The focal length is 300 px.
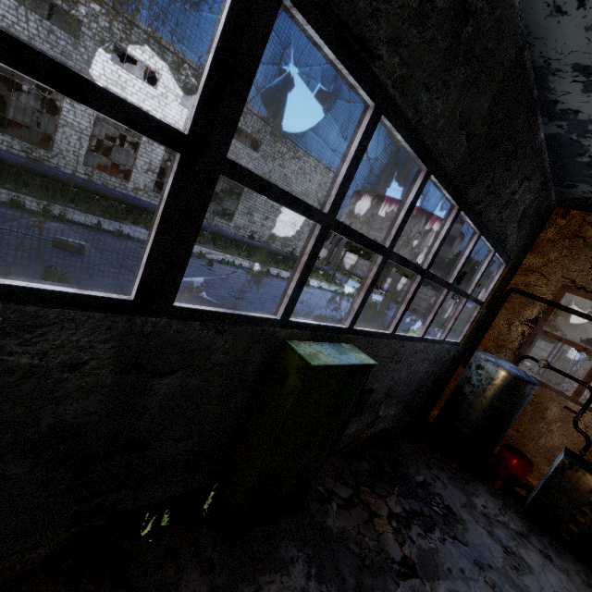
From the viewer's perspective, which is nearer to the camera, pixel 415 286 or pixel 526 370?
pixel 415 286

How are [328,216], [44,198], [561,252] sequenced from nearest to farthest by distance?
[328,216], [561,252], [44,198]

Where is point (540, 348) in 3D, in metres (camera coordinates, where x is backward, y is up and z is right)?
(-32.62, -5.76, 26.97)

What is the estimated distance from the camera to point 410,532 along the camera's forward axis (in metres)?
4.76

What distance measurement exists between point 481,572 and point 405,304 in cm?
435

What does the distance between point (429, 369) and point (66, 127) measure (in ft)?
80.0

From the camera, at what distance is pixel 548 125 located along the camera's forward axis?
4.99 m

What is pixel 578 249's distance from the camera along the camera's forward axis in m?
7.34

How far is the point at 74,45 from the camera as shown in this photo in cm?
1731

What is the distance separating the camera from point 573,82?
13.1ft

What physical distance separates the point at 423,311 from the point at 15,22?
149 ft

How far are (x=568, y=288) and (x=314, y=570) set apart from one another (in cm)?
838

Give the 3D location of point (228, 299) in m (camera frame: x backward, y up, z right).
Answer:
(-12.30, -0.13, -2.79)

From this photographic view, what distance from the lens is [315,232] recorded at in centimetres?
300

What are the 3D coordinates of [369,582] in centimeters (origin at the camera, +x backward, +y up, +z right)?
(-378, -365, 94)

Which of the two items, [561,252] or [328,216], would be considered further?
[561,252]

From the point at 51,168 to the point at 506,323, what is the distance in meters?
22.6

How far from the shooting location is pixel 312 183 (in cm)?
3203

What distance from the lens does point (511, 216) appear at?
602 centimetres

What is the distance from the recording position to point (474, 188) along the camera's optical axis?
4527 mm

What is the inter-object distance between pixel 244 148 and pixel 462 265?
2497cm

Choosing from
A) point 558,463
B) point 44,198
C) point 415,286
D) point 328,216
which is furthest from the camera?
point 44,198

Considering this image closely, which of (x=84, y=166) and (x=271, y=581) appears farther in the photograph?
(x=84, y=166)
